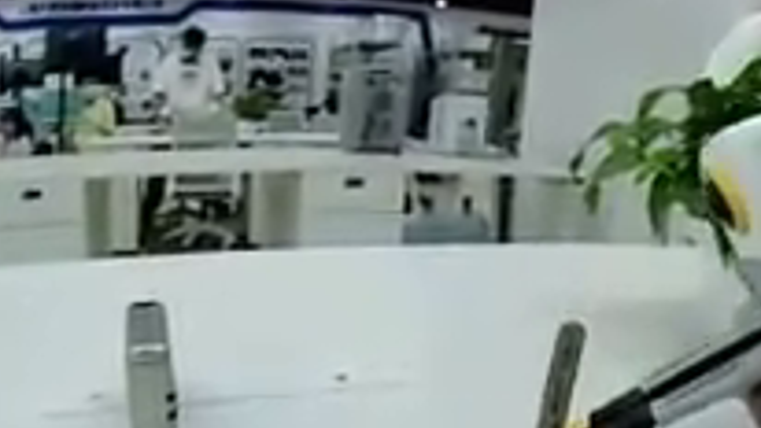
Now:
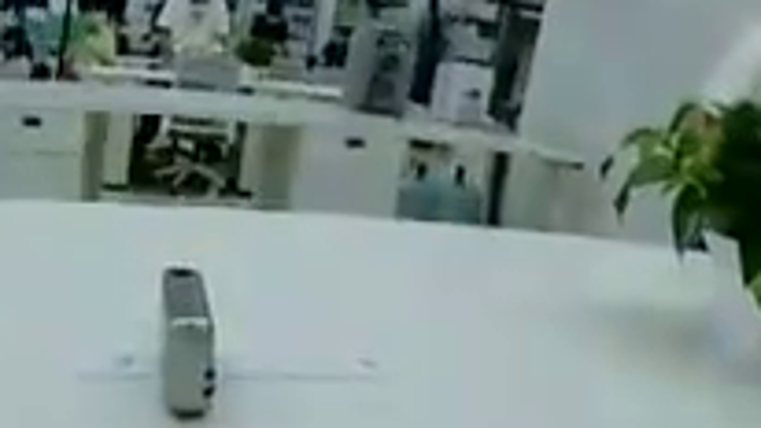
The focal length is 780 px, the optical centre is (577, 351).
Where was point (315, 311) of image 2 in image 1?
[294, 336]
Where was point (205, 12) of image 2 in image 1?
[198, 73]
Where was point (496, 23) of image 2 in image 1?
[490, 54]
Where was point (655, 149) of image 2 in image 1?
[625, 140]
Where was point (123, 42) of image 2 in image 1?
[121, 111]
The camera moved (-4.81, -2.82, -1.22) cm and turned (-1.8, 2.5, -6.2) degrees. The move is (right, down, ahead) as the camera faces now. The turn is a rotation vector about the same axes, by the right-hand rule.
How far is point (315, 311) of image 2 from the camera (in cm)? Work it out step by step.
Match in image 1: (294, 336)
Lens distortion: too large to triangulate
Depth ≈ 69.5 cm
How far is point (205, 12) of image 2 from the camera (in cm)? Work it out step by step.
Match in image 1: (198, 73)
Lens distortion: too large to triangulate
Depth ≈ 423.0 cm
